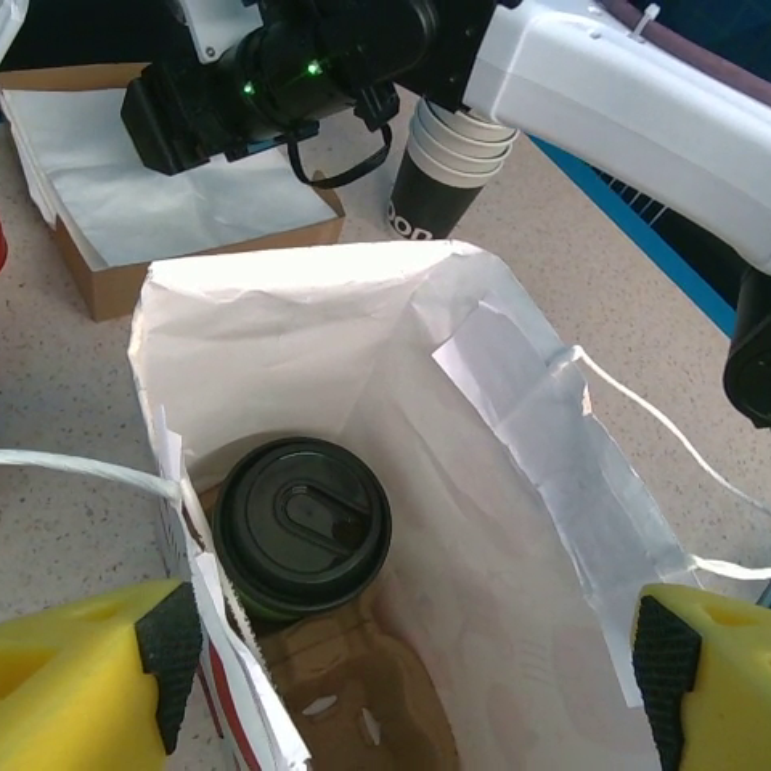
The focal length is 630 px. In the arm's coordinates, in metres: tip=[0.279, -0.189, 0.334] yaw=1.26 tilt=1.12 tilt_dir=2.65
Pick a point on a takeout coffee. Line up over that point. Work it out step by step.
Takeout coffee: pixel (299, 521)
Spot straight below the gripper: (212, 761)
Error right in the picture ≈ 0.012 m
Error up in the picture ≈ 0.092 m
Picture right, in the arm's axes = (cos(yaw), sin(yaw)) = (cos(1.26), sin(1.26)) = (0.306, 0.952)
Picture up, in the arm's axes = (-sin(yaw), cos(yaw)) = (-0.952, 0.306)
Move = error right × picture right + error up × picture up = 0.012 × (0.306, 0.952) + 0.092 × (-0.952, 0.306) = (-0.084, 0.040) m
Target = tip + move = (0.279, -0.189) + (-0.084, 0.040) = (0.195, -0.149) m
Length of the move = √((-0.084)² + 0.040²) = 0.093 m
Lined up before the move (within 0.02 m)? 0.093 ≥ 0.02, so no
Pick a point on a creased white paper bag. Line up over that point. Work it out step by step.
Creased white paper bag: pixel (371, 346)
Spot straight below the gripper: (212, 761)
Error right in the picture ≈ 0.026 m
Error up in the picture ≈ 0.157 m
Picture right, in the arm's axes = (cos(yaw), sin(yaw)) = (cos(1.26), sin(1.26)) = (0.306, 0.952)
Picture up, in the arm's axes = (-sin(yaw), cos(yaw)) = (-0.952, 0.306)
Move = error right × picture right + error up × picture up = 0.026 × (0.306, 0.952) + 0.157 × (-0.952, 0.306) = (-0.142, 0.073) m
Target = tip + move = (0.279, -0.189) + (-0.142, 0.073) = (0.137, -0.116) m
Length of the move = √((-0.142)² + 0.073²) = 0.160 m
Lined up before the move (within 0.02 m)? 0.160 ≥ 0.02, so no
